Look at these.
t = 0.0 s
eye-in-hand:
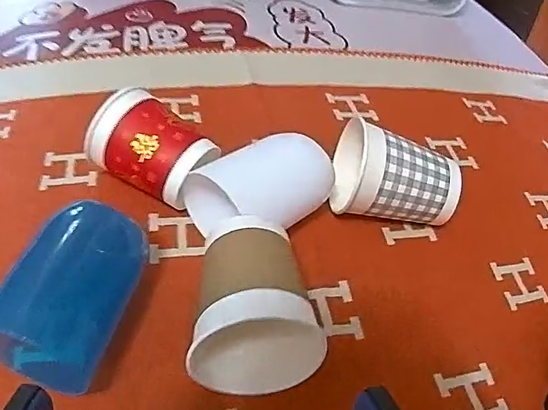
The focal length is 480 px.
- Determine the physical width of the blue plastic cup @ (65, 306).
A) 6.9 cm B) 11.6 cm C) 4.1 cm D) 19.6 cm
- A
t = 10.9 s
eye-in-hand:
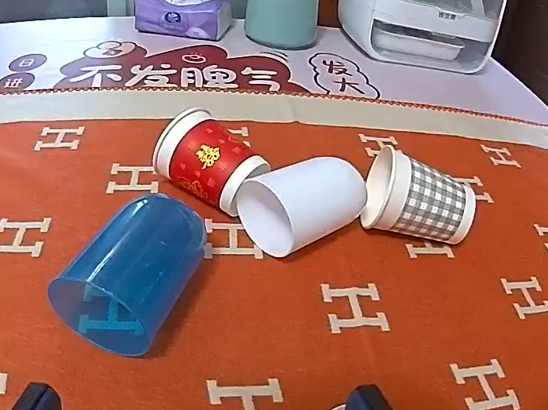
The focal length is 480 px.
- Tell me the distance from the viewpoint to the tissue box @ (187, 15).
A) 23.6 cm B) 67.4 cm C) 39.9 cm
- B
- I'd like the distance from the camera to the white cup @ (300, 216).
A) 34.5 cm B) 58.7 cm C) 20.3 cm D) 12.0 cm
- A
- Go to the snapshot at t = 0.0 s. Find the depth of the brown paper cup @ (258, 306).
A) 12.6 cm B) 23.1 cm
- B
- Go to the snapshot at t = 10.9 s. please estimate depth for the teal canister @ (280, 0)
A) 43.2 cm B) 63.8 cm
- B
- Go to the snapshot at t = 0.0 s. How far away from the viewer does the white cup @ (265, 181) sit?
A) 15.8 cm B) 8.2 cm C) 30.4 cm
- C
